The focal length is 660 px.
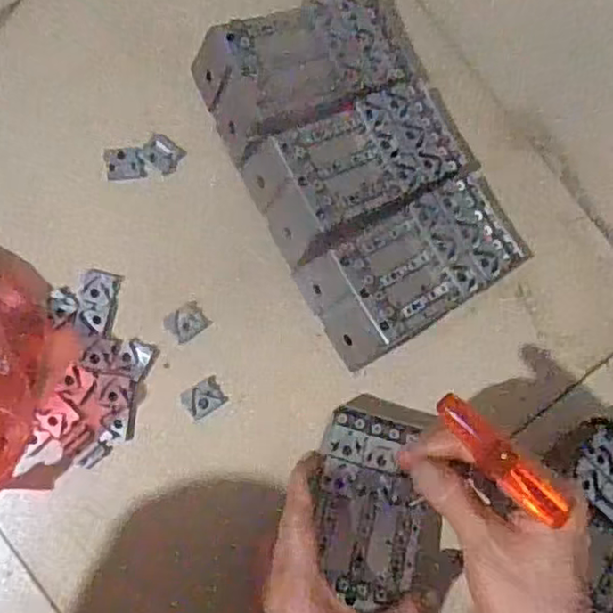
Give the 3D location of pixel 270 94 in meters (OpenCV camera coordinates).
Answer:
(-0.025, -0.146, 0.459)

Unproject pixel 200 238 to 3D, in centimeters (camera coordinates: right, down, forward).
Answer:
(-8.1, -5.2, 50.2)

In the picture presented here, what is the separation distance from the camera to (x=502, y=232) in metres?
0.493

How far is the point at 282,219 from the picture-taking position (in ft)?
1.568

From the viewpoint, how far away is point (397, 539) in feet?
1.454

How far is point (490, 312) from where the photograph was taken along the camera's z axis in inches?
20.29

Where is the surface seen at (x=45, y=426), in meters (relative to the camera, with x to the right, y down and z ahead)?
(-0.190, 0.087, 0.472)

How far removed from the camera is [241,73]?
1.515 ft

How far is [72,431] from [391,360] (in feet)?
0.796

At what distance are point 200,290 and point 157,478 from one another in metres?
0.144

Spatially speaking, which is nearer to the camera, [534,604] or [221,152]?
[534,604]

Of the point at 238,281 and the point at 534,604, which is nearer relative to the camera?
the point at 534,604

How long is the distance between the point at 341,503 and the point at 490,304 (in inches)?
7.67

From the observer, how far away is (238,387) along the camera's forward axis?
0.491 metres

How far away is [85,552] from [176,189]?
0.919 ft

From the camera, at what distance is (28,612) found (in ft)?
1.525

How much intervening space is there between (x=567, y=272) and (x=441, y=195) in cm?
12.6

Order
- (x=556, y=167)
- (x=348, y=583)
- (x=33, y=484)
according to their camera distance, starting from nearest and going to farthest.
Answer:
1. (x=348, y=583)
2. (x=33, y=484)
3. (x=556, y=167)

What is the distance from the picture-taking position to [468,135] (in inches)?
20.90

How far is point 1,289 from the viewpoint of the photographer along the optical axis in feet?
1.509

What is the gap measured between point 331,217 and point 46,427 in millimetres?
255

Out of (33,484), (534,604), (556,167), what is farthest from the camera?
(556,167)

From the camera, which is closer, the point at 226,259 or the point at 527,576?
the point at 527,576
